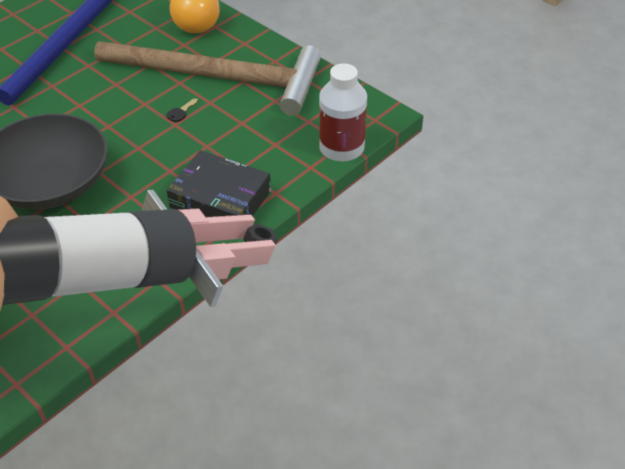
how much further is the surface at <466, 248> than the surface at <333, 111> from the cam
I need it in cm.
Roughly 120.7 cm farther from the camera.

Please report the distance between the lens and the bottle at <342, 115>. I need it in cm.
Close to 98.4 cm.

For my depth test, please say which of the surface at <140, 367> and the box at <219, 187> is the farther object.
That's the surface at <140, 367>.

